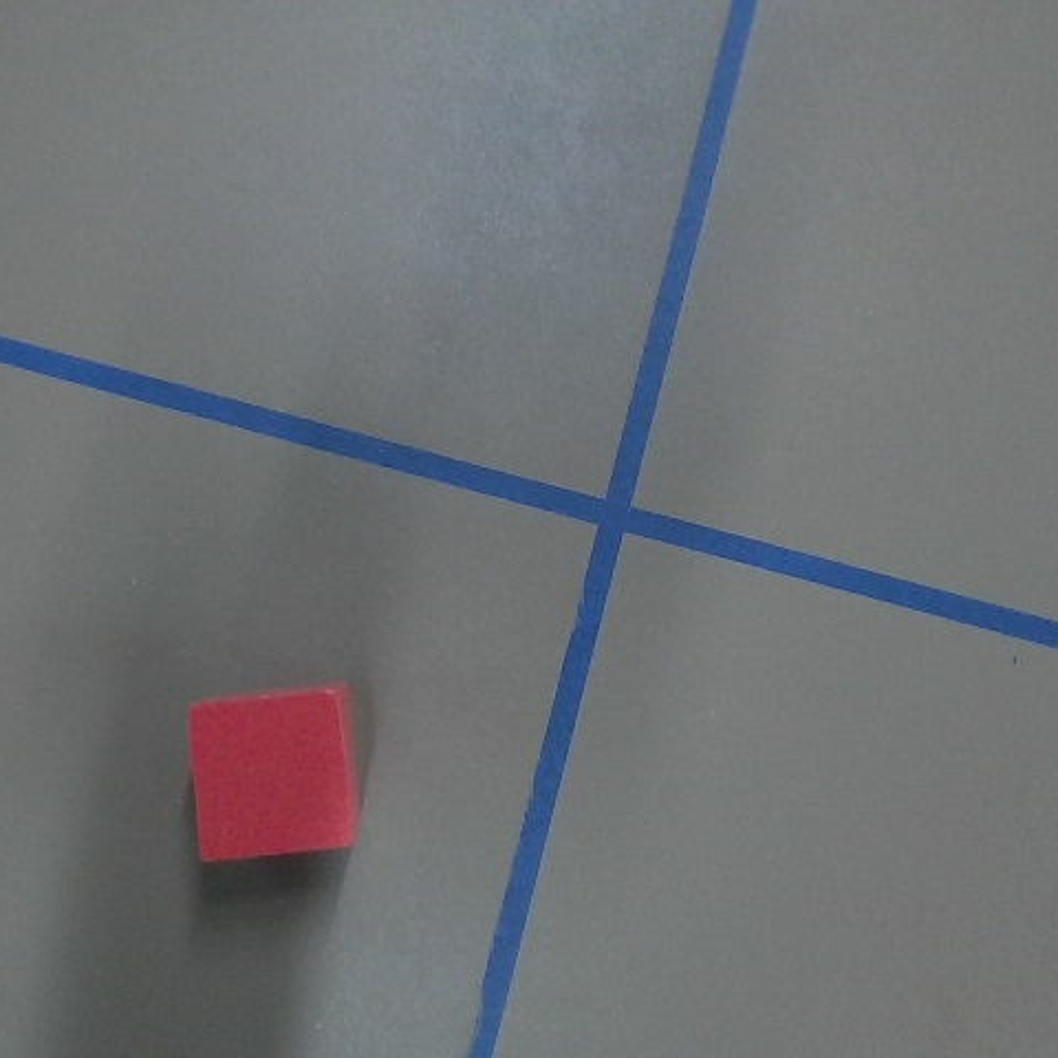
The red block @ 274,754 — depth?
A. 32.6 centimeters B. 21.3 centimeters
A. 32.6 centimeters
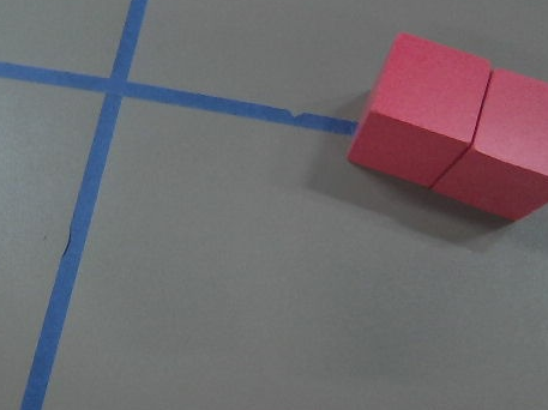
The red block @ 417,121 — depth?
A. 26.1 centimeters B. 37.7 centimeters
A. 26.1 centimeters
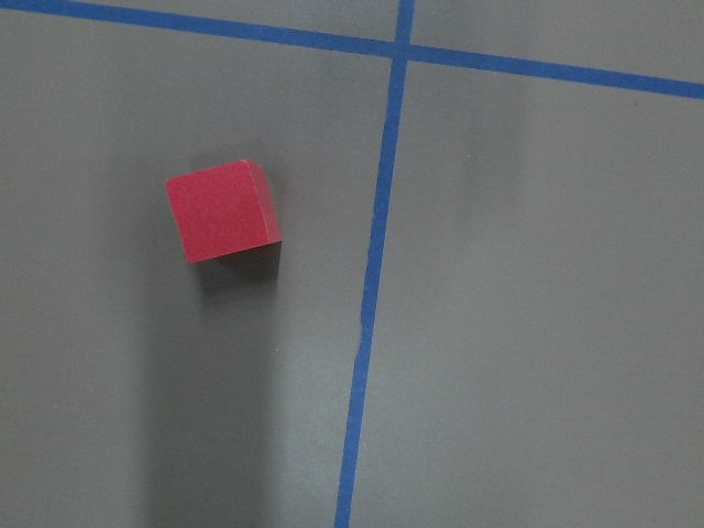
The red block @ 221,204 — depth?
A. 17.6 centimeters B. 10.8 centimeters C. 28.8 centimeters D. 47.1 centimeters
C. 28.8 centimeters
